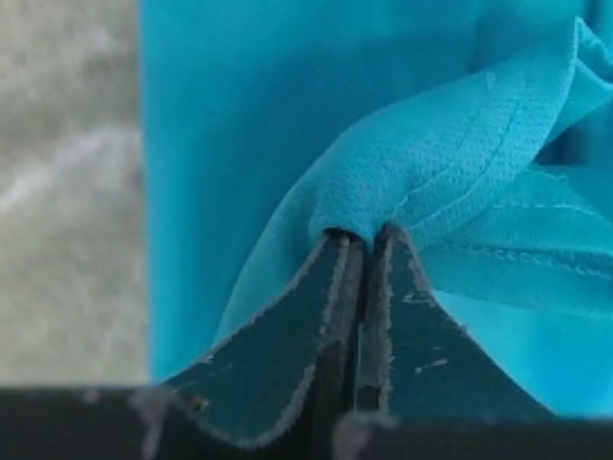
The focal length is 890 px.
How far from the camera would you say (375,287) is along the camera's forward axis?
4.50 inches

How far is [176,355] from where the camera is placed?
0.244 meters

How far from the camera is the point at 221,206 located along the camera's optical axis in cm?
22.9

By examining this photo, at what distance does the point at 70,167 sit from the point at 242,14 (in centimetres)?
5.5

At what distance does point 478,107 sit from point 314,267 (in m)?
0.058

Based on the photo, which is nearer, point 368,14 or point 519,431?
point 519,431

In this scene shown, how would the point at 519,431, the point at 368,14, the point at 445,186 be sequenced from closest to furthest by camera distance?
1. the point at 519,431
2. the point at 445,186
3. the point at 368,14

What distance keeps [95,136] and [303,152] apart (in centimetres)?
5.1

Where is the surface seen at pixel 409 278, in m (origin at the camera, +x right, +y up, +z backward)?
(0.013, -0.006, -0.115)

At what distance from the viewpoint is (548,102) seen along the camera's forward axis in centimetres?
16.6

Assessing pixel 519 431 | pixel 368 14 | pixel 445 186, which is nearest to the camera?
pixel 519 431

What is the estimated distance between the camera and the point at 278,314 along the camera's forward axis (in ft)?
0.340

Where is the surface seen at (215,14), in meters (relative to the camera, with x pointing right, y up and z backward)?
(-0.021, 0.051, -0.207)

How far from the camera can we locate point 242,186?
22.9cm

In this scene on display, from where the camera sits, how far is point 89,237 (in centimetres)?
22.6

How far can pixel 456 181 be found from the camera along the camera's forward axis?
0.514 ft

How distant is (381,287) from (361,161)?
4.6cm

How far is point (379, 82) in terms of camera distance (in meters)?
0.227

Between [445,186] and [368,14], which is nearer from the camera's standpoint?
[445,186]

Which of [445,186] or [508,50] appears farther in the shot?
[508,50]

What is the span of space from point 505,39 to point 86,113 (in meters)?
0.110

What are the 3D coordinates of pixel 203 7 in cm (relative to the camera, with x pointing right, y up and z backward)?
(-2.4, 5.2, -20.6)
